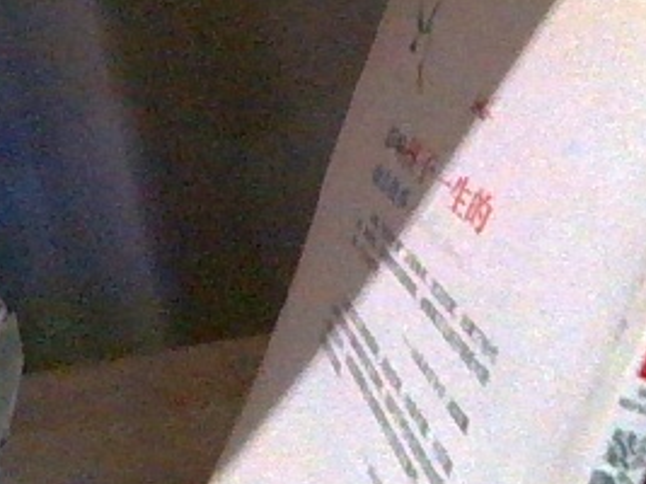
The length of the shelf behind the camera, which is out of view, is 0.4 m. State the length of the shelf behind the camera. The shelf behind the camera is 0.4 m long.
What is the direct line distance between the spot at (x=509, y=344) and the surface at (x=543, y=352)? 1.0 cm.
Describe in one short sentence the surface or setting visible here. There is a brownish, tan surface at the lower left with a dark background behind it.
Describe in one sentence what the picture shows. A grainy, tilted close-up shows a white printed item with red and dark Chinese-style text, partly in shadow, with a dark, bluish background to the left.
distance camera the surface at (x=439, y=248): 19.2 cm.
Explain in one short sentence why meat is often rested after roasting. Resting lets the juices settle back through the meat, so less is lost when it is cut.
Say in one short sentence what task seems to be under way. The camera seems to be close to a printed white item, perhaps to handle it, though the exact task isn't clear.
